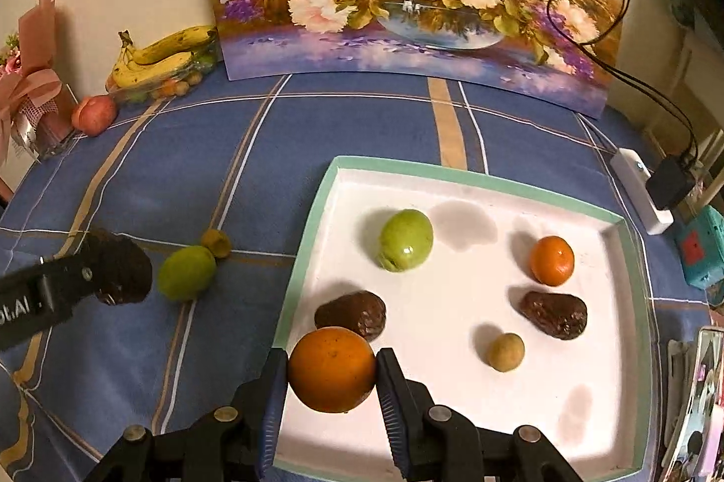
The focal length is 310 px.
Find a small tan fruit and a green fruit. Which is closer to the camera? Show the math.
Small tan fruit: at (506, 352), depth ≈ 16.7 cm
Green fruit: at (405, 240), depth ≈ 19.5 cm
Compare the depths: 16.7 < 19.5
Closer: small tan fruit
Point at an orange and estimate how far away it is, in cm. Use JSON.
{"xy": [332, 369], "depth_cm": 10.7}
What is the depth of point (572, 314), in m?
0.162
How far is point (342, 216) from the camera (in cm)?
24.7
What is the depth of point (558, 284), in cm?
18.6
